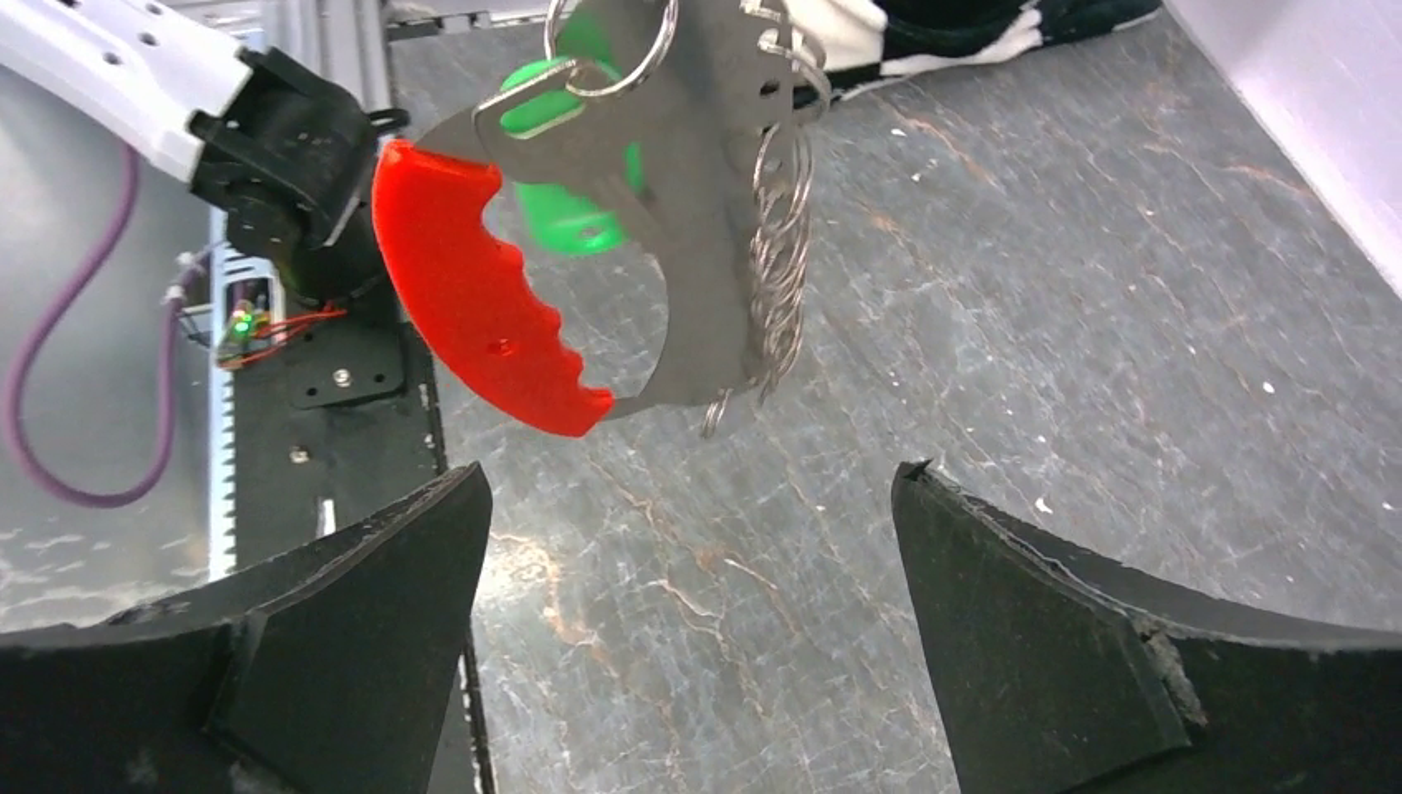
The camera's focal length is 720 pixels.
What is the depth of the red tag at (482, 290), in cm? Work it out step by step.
True span ≈ 2.3 cm
Opposite edges: (416, 325), (524, 270)
Span in the image = √((524 - 416)² + (325 - 270)²) = 121 px
Depth = focal length · true span / span in the image = 720 · 2.3 / 121 = 13.7 cm
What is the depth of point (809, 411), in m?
0.461
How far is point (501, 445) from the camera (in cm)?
43.7
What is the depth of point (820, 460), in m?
0.447
